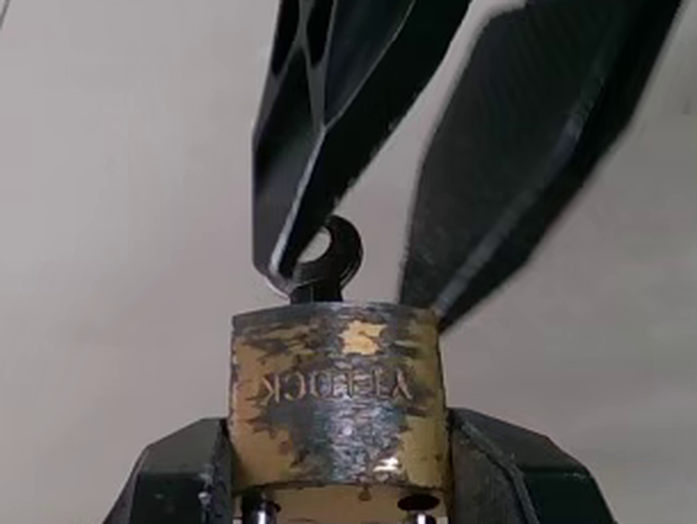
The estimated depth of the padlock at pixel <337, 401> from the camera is 3.7 in.
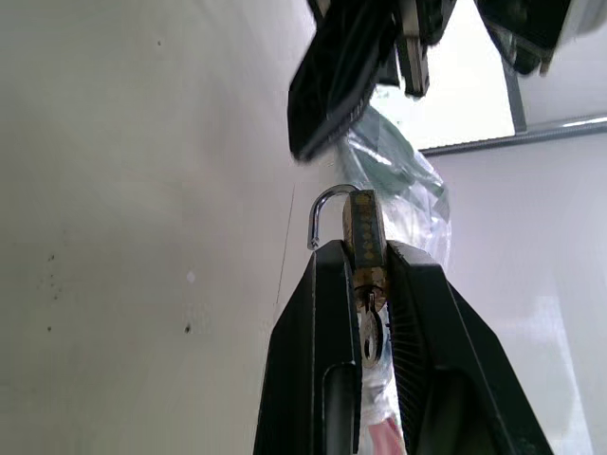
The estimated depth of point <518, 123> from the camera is 35.3 in.
